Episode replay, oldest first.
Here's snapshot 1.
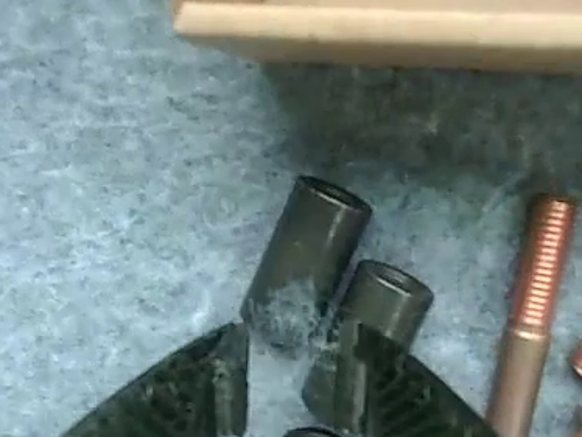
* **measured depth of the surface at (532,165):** 5.9 in.
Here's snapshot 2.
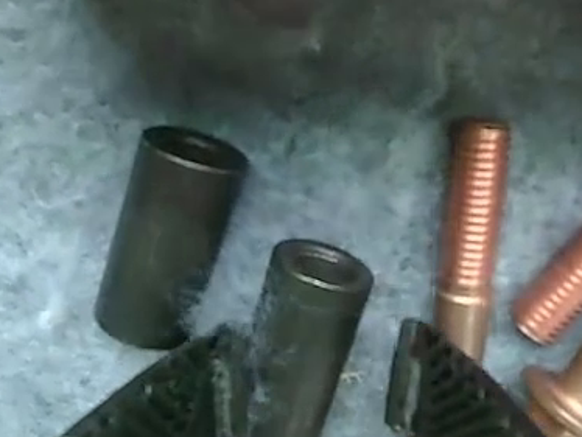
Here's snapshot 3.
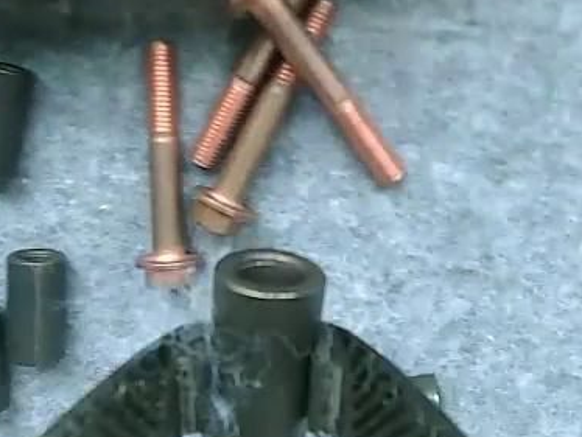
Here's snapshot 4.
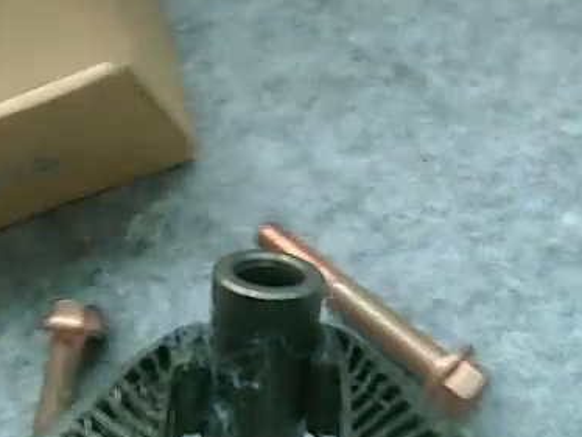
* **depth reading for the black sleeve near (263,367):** 4.3 in.
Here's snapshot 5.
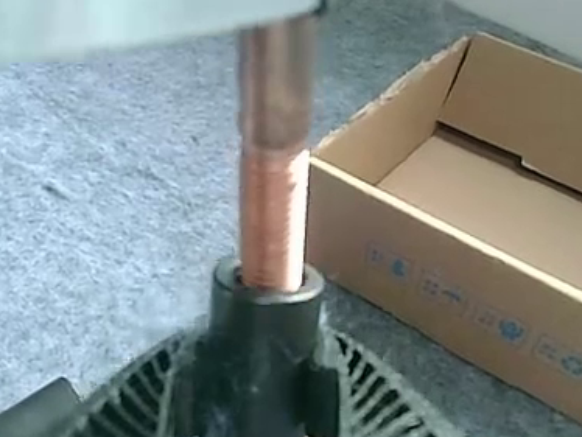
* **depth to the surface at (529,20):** 18.8 in.
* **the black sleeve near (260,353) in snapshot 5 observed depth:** 4.2 in.
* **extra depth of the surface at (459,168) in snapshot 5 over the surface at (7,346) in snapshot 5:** 4.0 in.
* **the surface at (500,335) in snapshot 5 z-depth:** 9.5 in.
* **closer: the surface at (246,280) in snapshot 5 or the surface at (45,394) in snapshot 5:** The surface at (246,280) in snapshot 5.
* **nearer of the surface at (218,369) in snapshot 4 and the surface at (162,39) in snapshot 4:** The surface at (218,369) in snapshot 4.
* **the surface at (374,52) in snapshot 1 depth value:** 4.6 in.
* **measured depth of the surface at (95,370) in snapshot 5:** 9.5 in.
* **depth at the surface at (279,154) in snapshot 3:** 8.4 in.
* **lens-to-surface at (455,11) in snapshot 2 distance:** 4.4 in.
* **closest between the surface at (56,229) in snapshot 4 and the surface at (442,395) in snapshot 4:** The surface at (442,395) in snapshot 4.
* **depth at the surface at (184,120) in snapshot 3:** 8.5 in.
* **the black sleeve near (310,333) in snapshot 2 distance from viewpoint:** 4.3 in.
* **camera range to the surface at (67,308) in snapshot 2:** 5.3 in.
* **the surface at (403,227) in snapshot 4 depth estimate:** 7.8 in.
